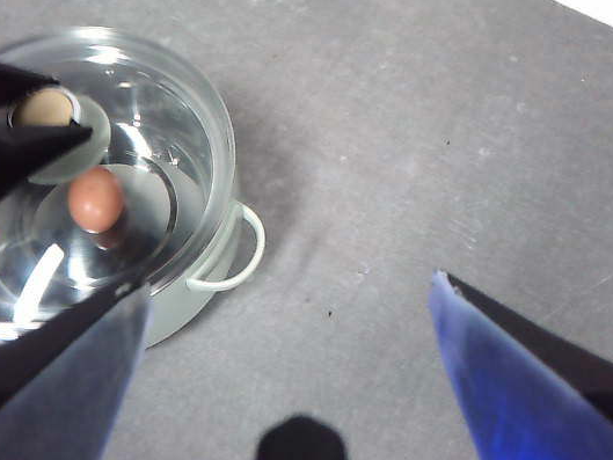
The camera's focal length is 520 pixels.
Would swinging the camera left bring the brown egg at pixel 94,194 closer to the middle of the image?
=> yes
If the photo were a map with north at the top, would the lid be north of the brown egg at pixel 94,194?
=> yes
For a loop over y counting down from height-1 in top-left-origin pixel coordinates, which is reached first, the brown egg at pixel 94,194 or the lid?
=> the brown egg
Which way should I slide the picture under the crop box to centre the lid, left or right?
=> right
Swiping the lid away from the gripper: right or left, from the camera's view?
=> left
